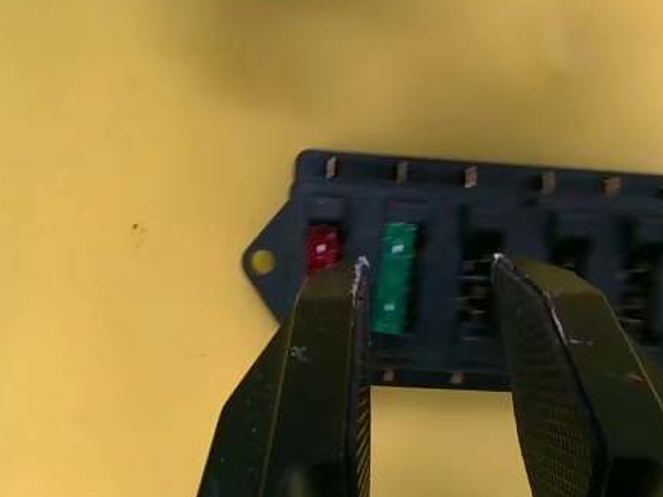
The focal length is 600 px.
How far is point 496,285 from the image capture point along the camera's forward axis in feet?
0.351

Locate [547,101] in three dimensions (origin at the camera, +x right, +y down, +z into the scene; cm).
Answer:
(5.2, -3.6, 13.8)

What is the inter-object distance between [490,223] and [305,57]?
0.060m

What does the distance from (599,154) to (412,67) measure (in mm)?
50

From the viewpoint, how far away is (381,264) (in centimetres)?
11.7

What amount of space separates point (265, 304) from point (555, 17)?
97mm

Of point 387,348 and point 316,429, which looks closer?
point 316,429

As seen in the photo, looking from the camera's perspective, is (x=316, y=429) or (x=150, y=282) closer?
(x=316, y=429)

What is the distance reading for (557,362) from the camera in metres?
0.066

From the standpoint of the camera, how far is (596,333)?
0.068 m

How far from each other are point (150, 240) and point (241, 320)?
1.12 inches

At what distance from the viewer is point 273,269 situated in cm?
12.7

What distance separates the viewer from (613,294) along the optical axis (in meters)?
0.116

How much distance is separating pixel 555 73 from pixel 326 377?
4.18 inches

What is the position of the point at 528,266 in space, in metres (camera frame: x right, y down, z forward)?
(0.032, 0.003, 0.095)

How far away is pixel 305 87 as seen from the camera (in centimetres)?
13.9

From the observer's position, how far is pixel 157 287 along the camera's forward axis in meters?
0.142

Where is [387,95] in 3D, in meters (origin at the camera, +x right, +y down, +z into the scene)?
(0.014, -0.037, 0.139)

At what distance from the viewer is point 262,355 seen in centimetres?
7.0

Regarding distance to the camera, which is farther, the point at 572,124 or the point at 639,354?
the point at 572,124
